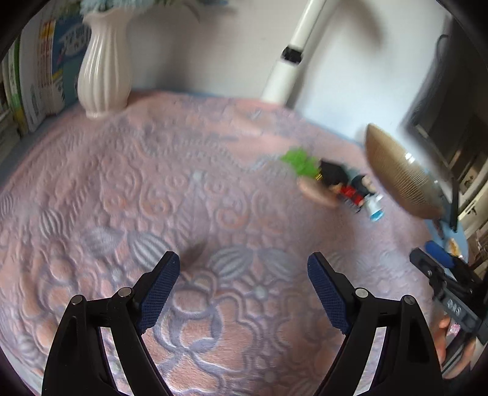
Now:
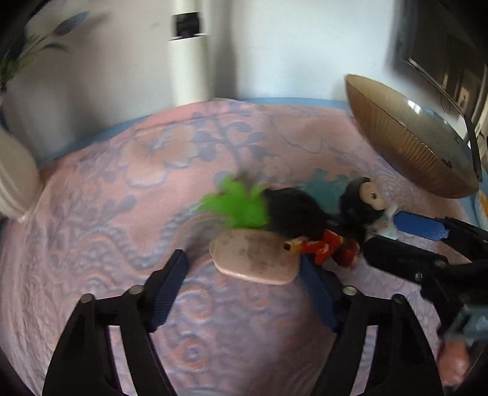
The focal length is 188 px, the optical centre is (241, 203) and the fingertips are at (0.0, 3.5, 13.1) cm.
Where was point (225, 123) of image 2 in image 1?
[293, 123]
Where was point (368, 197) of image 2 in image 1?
[366, 183]
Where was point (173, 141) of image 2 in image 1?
[264, 119]
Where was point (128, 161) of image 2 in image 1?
[232, 116]
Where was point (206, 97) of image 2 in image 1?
[282, 104]
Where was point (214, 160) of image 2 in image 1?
[289, 139]
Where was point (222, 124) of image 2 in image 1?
[291, 123]
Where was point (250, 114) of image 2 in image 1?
[306, 126]
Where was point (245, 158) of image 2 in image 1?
[304, 146]
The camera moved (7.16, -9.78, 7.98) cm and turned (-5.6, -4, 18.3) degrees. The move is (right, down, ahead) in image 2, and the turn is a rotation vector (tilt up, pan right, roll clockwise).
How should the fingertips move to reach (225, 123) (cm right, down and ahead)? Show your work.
In image 1: (293, 123)
Lens distortion: too large to triangulate
Depth by eye ≈ 18.5 cm
Right of the camera ≈ -1.7 cm
Down from the camera ≈ -8.4 cm
From the fingertips = (right, down, depth) − fingertips = (-1.7, -8.4, 18.5) − (0.0, 3.5, 13.1) = (-1.7, -11.9, 5.4) cm
Is that point where the fingertips would close? no
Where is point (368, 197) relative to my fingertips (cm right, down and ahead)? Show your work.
In image 1: (366, 183)
Lens distortion: too large to triangulate
Depth by eye ≈ 11.2 cm
Right of the camera ≈ 9.0 cm
Down from the camera ≈ -0.4 cm
From the fingertips = (right, down, depth) − fingertips = (9.0, -0.4, 11.2) − (0.0, 3.5, 13.1) = (9.0, -3.9, -1.9) cm
Is that point where the fingertips would close? no
